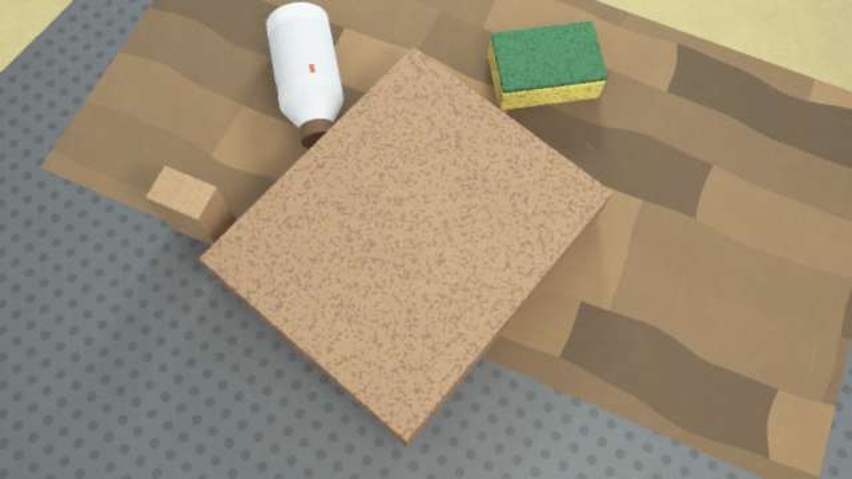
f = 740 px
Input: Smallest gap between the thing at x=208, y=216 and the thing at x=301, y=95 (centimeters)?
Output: 8.1
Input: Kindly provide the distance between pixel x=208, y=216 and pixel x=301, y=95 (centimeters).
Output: 12.8
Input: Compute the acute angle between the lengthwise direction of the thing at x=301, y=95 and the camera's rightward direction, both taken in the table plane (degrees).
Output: 78
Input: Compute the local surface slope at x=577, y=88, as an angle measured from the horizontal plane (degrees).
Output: 89
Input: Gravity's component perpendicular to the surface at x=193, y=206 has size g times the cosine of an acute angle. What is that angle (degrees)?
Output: 1
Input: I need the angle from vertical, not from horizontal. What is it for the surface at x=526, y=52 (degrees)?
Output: 90
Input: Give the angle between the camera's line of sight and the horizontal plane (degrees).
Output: 70
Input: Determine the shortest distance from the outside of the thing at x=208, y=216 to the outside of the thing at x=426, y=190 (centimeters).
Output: 1.7
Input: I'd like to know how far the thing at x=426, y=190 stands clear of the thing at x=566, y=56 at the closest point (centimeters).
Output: 2.7
